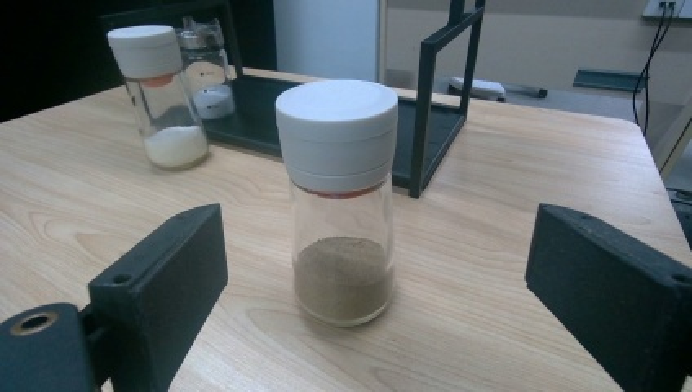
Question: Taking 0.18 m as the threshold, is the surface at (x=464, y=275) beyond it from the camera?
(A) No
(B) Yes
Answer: B

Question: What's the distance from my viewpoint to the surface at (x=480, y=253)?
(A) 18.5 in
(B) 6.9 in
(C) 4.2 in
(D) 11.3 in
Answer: D

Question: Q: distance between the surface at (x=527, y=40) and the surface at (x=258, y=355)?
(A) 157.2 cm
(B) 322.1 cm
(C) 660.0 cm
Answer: A

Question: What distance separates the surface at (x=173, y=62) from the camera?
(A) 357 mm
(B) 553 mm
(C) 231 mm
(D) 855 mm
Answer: A

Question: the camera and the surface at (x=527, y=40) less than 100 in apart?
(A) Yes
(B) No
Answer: A

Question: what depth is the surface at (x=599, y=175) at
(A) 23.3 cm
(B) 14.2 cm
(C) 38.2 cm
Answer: C

